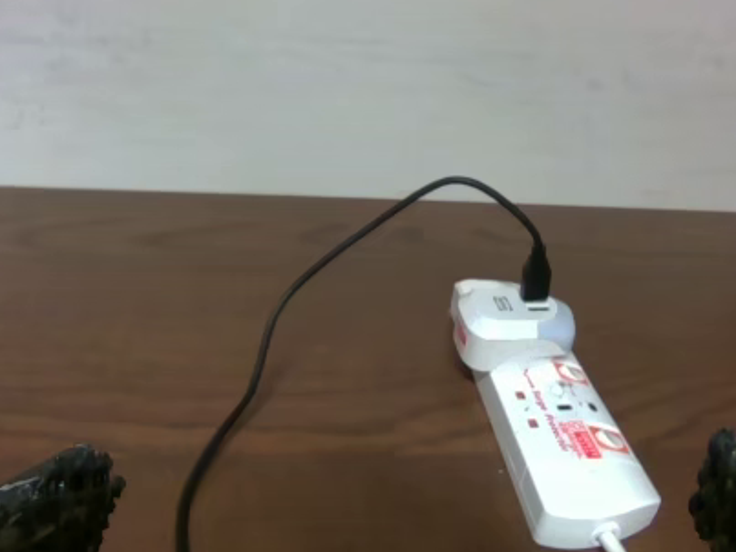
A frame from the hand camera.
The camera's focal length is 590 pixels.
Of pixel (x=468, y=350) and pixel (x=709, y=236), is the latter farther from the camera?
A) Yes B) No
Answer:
A
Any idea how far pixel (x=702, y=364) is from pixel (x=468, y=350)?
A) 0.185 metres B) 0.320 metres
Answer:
A
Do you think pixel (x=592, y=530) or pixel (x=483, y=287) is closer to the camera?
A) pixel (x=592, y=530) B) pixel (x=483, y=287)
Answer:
A
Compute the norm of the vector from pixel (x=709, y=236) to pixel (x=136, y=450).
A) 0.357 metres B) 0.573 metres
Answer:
B
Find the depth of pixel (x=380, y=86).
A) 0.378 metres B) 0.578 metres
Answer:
B
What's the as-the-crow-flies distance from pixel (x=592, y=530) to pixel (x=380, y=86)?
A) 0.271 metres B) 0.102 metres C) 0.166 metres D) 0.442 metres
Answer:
D
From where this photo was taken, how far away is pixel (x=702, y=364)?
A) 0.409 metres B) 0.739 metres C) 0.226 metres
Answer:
A
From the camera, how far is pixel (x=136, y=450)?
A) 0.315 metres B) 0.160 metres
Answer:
A
